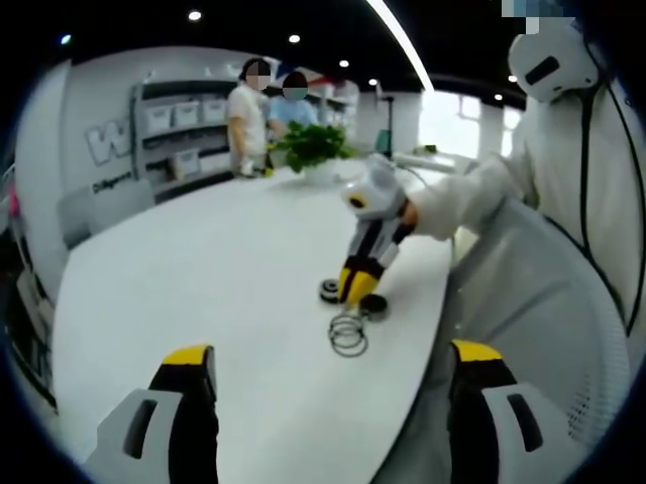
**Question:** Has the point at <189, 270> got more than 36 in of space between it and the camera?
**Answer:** no

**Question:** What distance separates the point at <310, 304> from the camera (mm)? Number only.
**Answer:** 309

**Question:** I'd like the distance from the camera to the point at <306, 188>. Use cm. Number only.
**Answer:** 92.8

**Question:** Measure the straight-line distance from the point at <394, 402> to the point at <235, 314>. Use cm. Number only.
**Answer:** 24.0

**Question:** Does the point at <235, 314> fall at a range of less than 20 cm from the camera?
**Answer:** no

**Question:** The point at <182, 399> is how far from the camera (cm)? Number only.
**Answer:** 4.8

